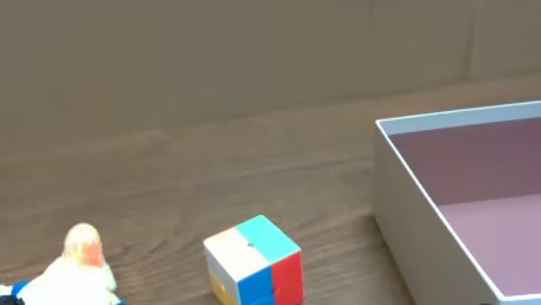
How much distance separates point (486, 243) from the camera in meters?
0.355

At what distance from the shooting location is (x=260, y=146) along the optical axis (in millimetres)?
530

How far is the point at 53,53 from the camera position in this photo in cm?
53.4

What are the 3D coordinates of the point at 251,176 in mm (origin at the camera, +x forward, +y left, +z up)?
(471, 21, -25)

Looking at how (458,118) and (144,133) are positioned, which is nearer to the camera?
(458,118)

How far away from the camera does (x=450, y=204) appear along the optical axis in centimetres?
40.0

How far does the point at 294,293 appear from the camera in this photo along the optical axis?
304mm

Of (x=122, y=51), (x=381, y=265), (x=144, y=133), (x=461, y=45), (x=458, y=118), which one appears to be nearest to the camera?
(x=381, y=265)

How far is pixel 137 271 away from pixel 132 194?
118 mm

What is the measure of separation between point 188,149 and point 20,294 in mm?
297

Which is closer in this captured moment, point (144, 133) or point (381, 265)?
point (381, 265)

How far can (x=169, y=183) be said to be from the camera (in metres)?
0.470

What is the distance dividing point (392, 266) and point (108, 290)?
0.206 meters

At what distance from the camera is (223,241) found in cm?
30.4

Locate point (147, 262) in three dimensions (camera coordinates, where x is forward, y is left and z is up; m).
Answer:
(0.364, 0.102, -0.091)

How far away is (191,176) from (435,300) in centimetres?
28.6

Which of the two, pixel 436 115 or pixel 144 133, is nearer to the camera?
pixel 436 115

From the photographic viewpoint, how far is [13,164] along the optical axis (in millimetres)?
539

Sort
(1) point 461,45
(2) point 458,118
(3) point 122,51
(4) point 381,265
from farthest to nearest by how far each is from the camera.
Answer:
(1) point 461,45 > (3) point 122,51 > (2) point 458,118 > (4) point 381,265

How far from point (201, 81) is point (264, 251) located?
34.4 centimetres

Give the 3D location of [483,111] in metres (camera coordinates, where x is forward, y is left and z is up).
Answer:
(0.365, -0.168, 0.032)

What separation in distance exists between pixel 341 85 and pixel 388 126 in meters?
0.272

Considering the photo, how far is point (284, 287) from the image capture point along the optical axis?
296mm
